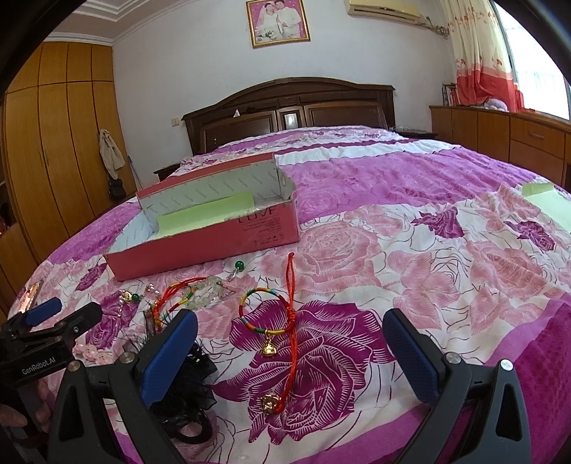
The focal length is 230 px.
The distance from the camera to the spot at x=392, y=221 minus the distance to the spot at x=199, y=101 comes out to -1.580 meters.
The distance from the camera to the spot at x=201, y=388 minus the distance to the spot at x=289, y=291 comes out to -0.074 meters.
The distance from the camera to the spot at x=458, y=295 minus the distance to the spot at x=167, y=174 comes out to -1.731 meters.
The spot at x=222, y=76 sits 1.729 meters from the camera.
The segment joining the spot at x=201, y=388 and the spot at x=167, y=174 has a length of 2.152 meters.
